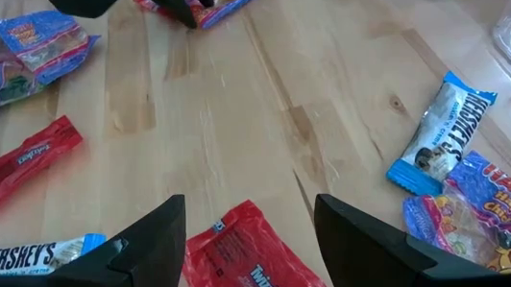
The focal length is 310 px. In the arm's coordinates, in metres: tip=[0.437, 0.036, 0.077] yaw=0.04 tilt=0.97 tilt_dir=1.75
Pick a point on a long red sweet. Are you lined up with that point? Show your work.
Long red sweet: at (10, 175)
Spot straight below the gripper: (276, 267)
Gap right in the picture ~ -0.188 m
Gap up in the picture ~ 0.072 m
Picture right, in the arm's axes = (cos(yaw), sin(yaw)) = (cos(0.04), sin(0.04)) = (0.999, 0.040)
Picture up, in the arm's axes = (-sin(yaw), cos(yaw)) = (-0.040, 0.999)
Move = gap right * picture right + gap up * picture up = -0.188 * (0.999, 0.040) + 0.072 * (-0.040, 0.999) = (-0.191, 0.064) m
Goal = tip + move = (0.437, 0.036) + (-0.191, 0.064) = (0.246, 0.100) m
Length of the move = sqrt((-0.191)**2 + 0.064**2) = 0.201 m
Lined up (within 0.02 m)? 0.201 >= 0.02, so no
